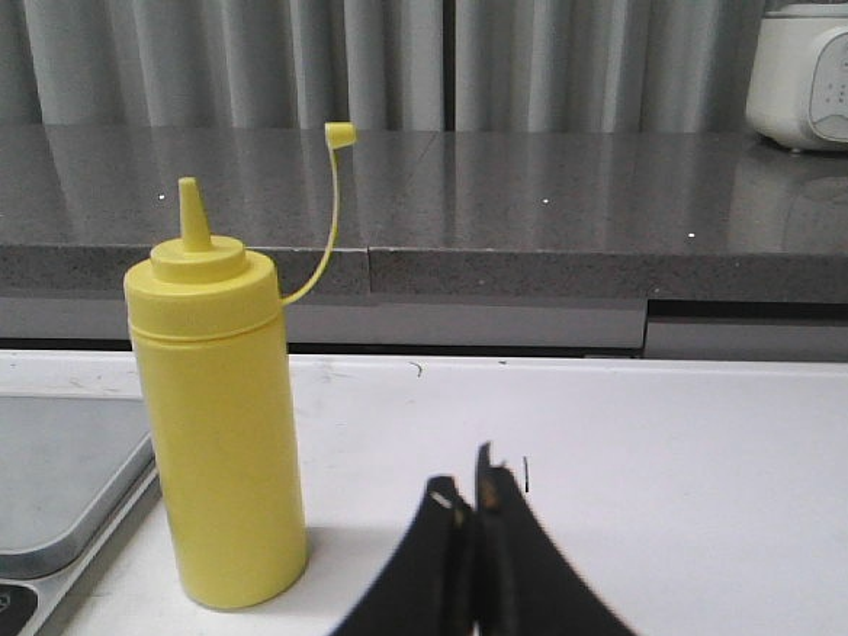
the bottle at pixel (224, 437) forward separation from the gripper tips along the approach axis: 18 cm
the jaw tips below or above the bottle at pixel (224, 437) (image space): Below
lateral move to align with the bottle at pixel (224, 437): Left: 11 cm
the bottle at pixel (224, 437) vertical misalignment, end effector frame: Down: 8 cm
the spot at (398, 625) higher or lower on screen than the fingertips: Lower
